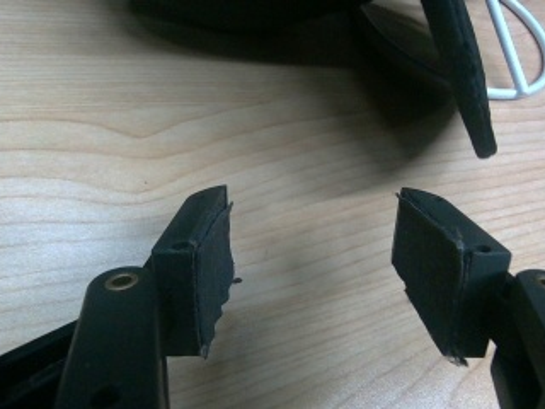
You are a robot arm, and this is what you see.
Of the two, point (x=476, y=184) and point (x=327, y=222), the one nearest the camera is point (x=327, y=222).
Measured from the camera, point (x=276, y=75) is 174 mm away.
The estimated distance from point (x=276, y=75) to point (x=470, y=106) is 105 mm.
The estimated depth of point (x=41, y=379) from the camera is 63 mm.
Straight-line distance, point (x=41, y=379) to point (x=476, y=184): 169 mm.
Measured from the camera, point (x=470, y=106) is 87 mm away.
